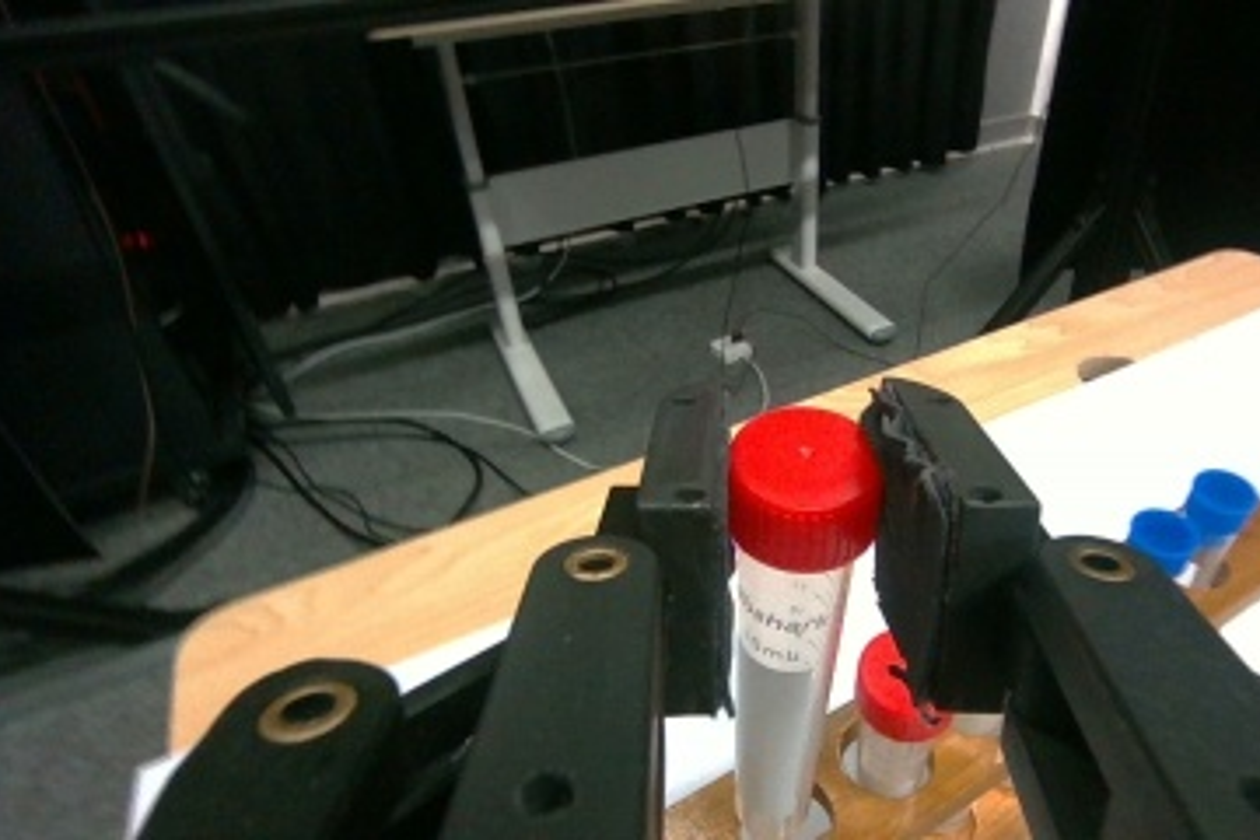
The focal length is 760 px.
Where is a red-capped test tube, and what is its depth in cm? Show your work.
Pixel: (897, 729)
Opposite edges: (864, 714), (951, 718)
Size in the image = √((951 - 864)² + (718 - 714)²) = 87 px
Physical size ≈ 1.8 cm
Depth = focal length × physical size / size in the image = 760 × 1.8 / 87 = 15.7 cm
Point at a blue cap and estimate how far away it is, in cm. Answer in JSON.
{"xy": [1160, 533], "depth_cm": 19.6}
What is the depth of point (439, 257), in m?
2.022
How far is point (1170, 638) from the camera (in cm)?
6.0
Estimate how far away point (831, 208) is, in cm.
232.7
